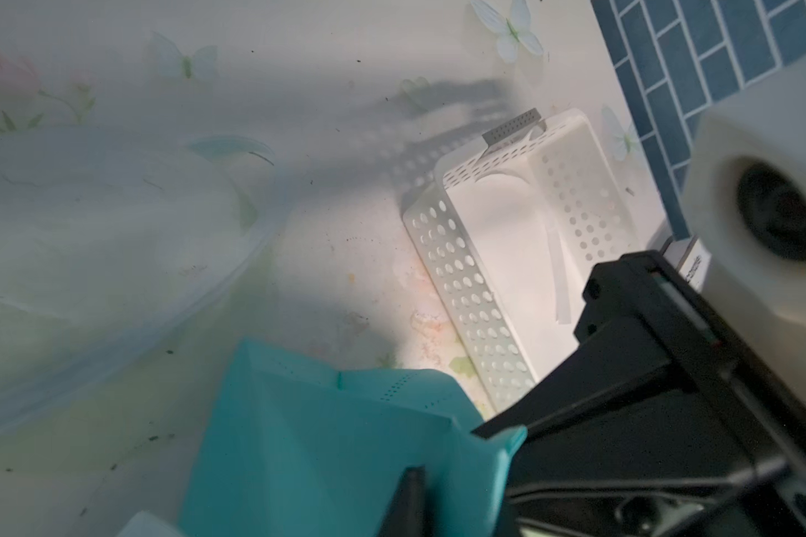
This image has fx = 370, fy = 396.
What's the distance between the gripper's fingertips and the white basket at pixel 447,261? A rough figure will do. about 22 cm
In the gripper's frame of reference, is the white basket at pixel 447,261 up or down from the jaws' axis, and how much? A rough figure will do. down: 5 cm
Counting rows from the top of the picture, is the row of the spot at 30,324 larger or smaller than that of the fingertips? smaller
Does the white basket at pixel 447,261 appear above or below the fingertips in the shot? above
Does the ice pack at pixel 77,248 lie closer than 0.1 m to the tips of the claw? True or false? false
